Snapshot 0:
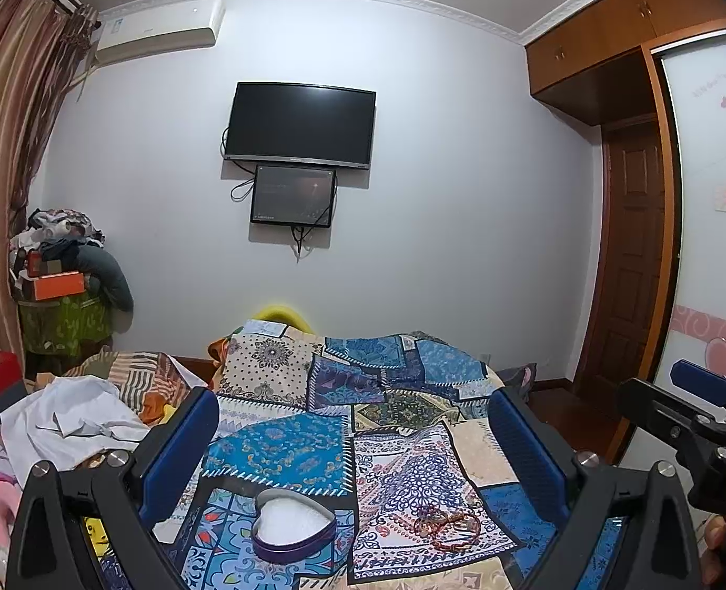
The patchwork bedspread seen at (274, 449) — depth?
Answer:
0.46 m
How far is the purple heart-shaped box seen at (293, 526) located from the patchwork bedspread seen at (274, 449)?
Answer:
0.17 m
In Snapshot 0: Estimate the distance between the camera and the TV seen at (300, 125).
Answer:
1.43 m
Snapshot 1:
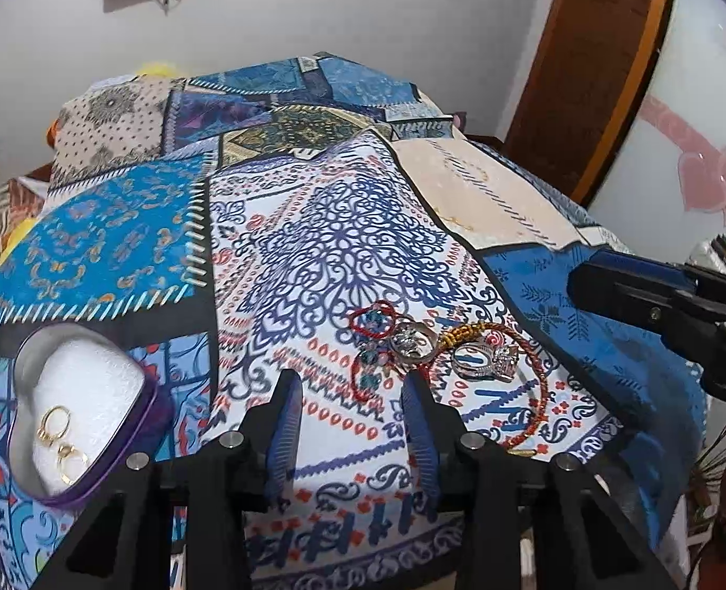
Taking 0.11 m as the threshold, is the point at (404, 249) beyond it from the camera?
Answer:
yes
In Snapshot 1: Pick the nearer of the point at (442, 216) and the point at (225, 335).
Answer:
the point at (225, 335)
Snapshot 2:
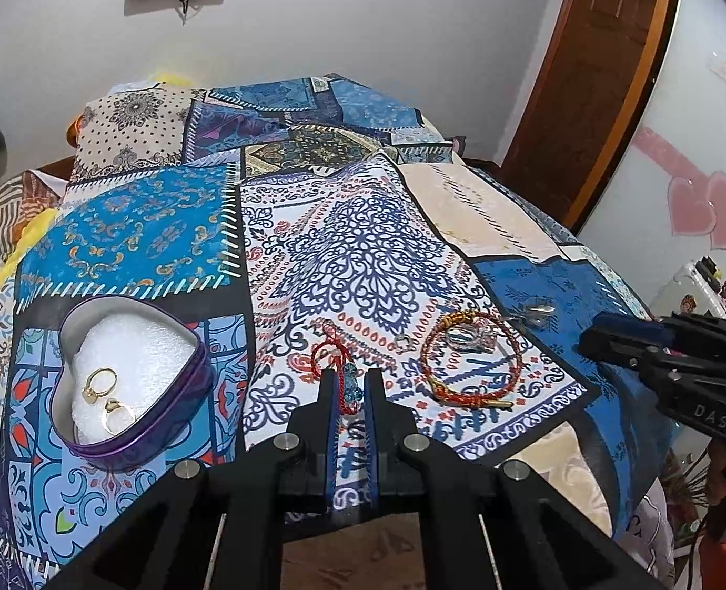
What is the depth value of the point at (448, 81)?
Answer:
1.50 m
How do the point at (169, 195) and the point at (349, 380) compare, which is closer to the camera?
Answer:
the point at (349, 380)
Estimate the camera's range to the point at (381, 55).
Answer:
1.26 m
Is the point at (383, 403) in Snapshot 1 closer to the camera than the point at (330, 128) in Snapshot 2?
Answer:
yes
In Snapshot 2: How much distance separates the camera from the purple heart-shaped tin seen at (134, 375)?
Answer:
0.14 m
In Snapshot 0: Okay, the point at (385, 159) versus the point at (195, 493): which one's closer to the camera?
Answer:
the point at (195, 493)
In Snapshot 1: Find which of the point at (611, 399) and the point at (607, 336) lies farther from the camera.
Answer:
the point at (607, 336)
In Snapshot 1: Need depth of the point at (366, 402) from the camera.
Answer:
0.12 m
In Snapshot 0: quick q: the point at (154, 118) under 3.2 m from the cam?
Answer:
yes
